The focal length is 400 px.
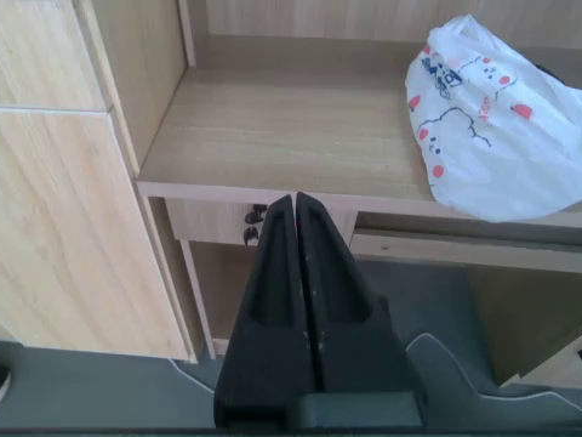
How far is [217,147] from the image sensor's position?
0.541m

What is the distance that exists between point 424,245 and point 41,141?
522 mm

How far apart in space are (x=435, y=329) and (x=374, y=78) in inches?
26.71

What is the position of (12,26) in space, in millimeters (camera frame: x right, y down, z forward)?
(-260, -180, 348)

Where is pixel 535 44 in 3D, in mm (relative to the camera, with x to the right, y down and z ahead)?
(445, -318, 768)

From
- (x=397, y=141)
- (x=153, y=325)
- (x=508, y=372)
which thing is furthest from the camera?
(x=508, y=372)

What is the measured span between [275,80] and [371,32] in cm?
22.7

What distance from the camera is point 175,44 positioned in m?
0.600

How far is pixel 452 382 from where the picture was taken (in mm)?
973

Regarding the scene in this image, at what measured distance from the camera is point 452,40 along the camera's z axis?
0.541 metres

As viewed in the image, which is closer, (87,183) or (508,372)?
(87,183)

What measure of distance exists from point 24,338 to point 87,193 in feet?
1.632

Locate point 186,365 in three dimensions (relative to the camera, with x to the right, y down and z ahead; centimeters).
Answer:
(-23.8, 33.5, 87.5)

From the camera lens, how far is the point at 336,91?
25.45 inches

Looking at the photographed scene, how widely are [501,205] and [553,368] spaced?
57.5cm

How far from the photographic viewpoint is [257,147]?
0.547 m

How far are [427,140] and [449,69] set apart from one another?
9.1 centimetres

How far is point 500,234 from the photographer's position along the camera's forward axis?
605mm

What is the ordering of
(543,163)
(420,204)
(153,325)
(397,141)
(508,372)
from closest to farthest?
(543,163) < (420,204) < (397,141) < (153,325) < (508,372)

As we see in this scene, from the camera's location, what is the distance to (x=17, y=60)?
370mm

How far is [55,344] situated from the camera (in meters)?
0.793

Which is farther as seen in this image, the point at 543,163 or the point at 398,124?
the point at 398,124

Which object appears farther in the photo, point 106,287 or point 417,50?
point 417,50
